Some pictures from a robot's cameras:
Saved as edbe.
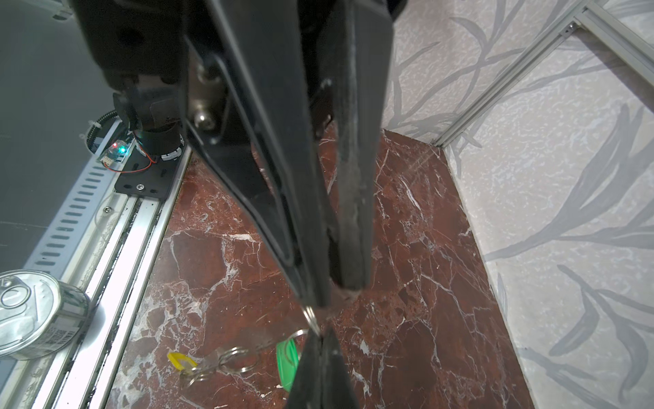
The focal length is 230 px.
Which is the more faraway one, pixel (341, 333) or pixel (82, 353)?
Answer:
pixel (341, 333)
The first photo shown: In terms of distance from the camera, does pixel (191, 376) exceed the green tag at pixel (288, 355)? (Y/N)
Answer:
N
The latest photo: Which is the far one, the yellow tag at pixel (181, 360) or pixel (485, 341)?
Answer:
pixel (485, 341)
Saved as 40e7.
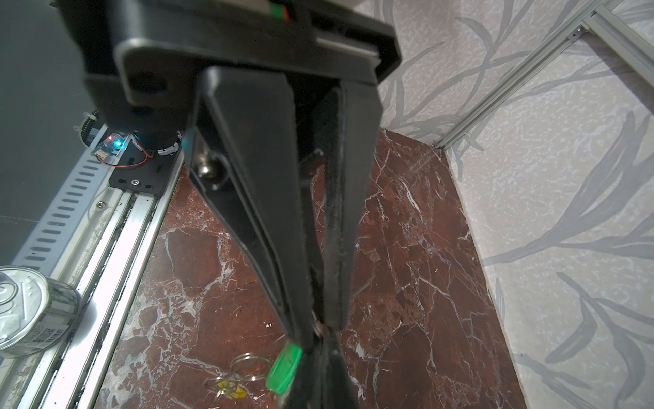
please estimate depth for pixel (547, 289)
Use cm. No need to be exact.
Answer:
49 cm
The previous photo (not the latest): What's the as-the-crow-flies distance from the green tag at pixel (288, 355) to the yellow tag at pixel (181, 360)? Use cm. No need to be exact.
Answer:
14 cm
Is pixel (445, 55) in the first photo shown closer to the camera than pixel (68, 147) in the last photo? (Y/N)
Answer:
N
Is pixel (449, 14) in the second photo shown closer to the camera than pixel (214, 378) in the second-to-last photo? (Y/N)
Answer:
N
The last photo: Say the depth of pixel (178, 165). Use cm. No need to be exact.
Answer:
40 cm
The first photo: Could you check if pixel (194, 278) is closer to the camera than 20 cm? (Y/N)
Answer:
N
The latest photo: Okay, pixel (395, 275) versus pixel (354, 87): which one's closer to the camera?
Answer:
pixel (354, 87)
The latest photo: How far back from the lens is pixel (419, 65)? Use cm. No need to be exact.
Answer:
61 cm
